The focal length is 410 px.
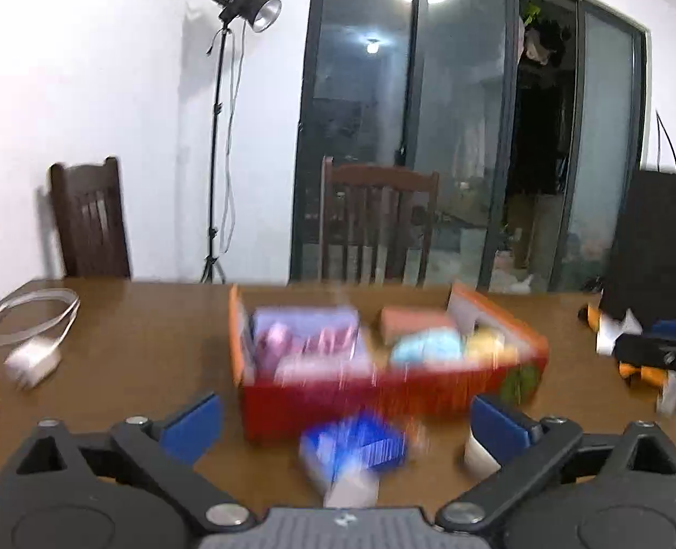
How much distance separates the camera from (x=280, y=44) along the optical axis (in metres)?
1.740

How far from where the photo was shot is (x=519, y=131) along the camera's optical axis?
2218 millimetres

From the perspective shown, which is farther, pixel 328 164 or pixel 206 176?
pixel 206 176

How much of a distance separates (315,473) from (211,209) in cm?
161.8

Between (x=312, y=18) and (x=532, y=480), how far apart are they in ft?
7.164

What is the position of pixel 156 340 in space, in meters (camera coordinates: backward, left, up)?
(-0.492, 0.240, -0.085)

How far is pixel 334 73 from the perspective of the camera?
193.3 cm

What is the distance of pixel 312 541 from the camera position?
0.052 meters

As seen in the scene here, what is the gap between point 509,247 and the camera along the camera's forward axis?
2.511 m

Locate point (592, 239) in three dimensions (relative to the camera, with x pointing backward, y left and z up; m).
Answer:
(-2.352, -1.719, 0.261)

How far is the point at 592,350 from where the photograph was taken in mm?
550

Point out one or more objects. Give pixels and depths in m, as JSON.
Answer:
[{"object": "stand", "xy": [244, 5], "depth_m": 1.410}, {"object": "wooden table", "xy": [144, 337], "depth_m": 0.498}]

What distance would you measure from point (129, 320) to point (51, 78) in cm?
61.3

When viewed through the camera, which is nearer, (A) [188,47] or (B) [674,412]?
(B) [674,412]

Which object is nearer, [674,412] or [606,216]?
[674,412]

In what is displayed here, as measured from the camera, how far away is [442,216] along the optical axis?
2278 mm

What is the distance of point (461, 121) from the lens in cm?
209.3

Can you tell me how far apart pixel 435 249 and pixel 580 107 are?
1348mm
